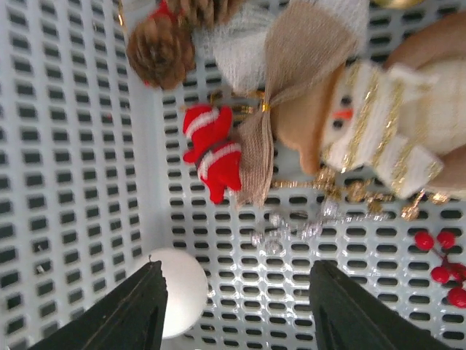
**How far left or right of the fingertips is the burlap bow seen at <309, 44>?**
3.4cm to the right.

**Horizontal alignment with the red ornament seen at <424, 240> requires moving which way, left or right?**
Right.

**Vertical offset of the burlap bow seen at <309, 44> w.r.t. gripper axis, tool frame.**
6.9cm up.

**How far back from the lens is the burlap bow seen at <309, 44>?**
13.6cm.

